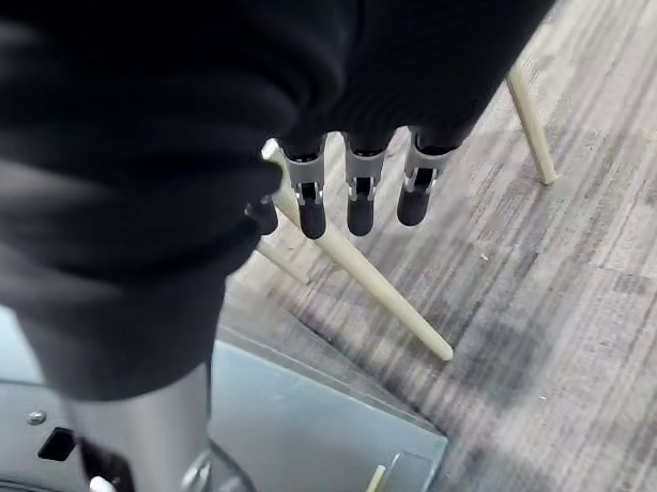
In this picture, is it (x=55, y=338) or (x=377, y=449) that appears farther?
(x=377, y=449)

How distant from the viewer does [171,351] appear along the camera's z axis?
6.5cm

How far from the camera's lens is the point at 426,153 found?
0.123 meters

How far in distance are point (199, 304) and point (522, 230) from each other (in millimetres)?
529

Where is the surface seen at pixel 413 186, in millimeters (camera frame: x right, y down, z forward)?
(36, -25, 149)

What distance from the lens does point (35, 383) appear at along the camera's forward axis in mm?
132

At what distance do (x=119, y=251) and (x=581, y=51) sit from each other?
0.831 meters

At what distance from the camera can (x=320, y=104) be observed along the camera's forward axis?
0.069 m

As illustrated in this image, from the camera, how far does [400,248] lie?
62.4cm

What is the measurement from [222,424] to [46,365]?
153 millimetres

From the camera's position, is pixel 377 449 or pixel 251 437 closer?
pixel 251 437

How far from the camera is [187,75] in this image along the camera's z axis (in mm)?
46

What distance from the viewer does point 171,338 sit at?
6.3cm

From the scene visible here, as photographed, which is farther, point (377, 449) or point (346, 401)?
point (377, 449)

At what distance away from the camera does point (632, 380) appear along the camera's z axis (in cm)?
33.6

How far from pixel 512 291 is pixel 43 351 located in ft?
1.628

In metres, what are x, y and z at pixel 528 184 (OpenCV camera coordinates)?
(0.305, -0.093, 0.538)

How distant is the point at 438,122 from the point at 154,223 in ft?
0.234

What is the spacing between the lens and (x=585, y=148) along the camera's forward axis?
1.690ft

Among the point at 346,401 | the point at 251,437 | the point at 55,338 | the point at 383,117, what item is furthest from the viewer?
the point at 346,401

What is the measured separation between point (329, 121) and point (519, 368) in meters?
0.426

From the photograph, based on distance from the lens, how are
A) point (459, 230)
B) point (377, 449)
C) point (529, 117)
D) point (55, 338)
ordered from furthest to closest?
1. point (459, 230)
2. point (529, 117)
3. point (377, 449)
4. point (55, 338)

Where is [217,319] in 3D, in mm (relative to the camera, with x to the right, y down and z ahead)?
(-24, 16, 73)
